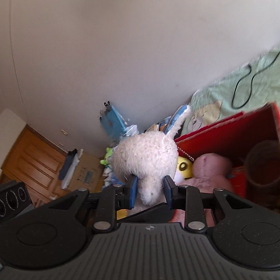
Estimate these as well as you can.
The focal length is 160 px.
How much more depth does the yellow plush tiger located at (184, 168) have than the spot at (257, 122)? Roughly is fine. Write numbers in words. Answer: One hundred fourteen millimetres
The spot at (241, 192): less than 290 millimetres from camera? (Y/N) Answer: Y
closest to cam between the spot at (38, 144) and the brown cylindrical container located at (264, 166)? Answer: The brown cylindrical container located at (264, 166)
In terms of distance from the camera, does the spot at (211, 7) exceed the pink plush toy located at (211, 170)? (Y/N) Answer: Y
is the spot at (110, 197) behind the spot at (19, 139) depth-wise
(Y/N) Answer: N
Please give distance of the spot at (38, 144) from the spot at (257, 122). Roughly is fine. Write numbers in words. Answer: Two thousand seven hundred fifty-four millimetres
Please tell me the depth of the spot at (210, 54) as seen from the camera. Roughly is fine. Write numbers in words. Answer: Four hundred eighty-three millimetres
